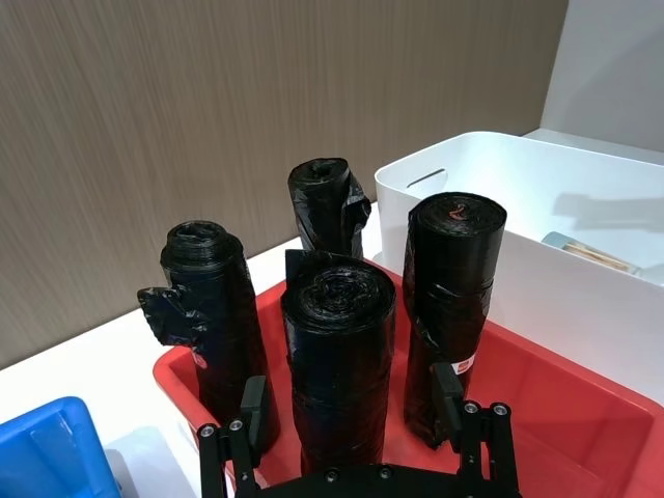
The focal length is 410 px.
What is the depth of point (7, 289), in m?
0.330
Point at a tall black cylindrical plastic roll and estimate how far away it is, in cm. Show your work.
Position in the image: (337, 301)
Edge pixels: (288, 362), (390, 362)
Span in the image = 390 − 288 = 102 px
Actual span ≈ 3.9 cm
Depth = focal length × actual span / span in the image = 410 × 3.9 / 102 = 15.7 cm
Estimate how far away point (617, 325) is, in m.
0.248
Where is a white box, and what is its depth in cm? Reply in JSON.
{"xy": [586, 310], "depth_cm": 26.0}
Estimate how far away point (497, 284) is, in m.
0.303
